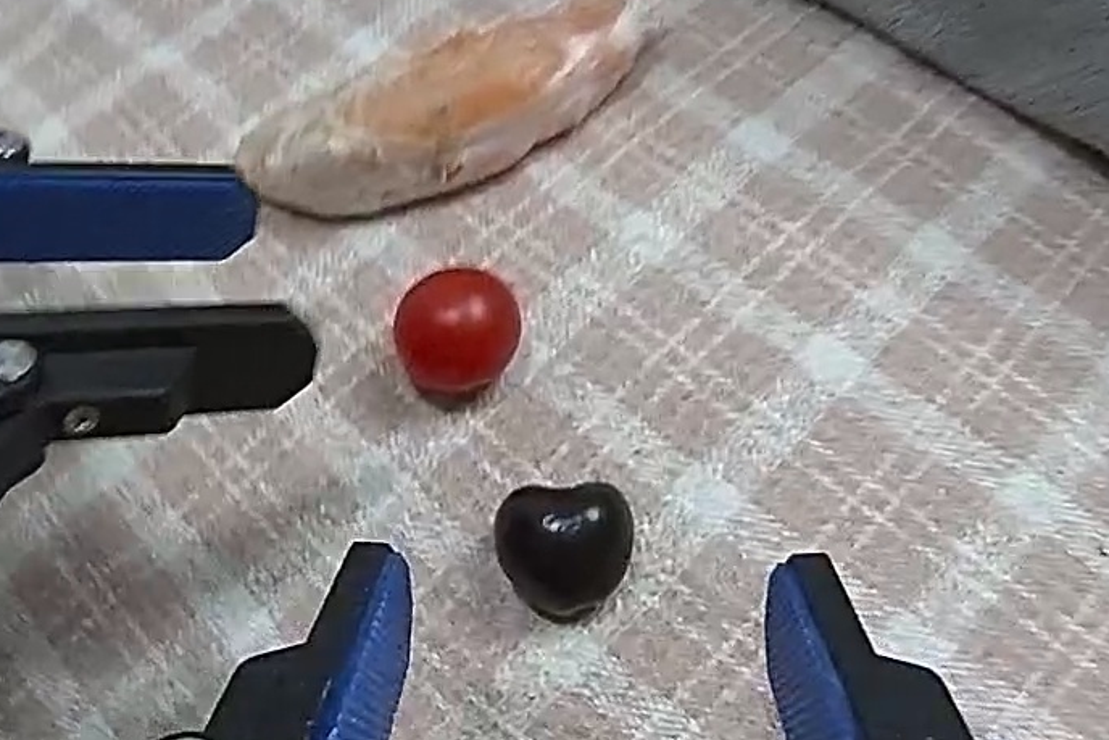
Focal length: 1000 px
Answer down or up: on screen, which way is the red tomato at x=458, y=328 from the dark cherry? up
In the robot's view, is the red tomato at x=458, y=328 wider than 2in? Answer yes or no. no
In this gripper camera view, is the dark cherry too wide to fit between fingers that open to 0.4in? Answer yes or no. yes
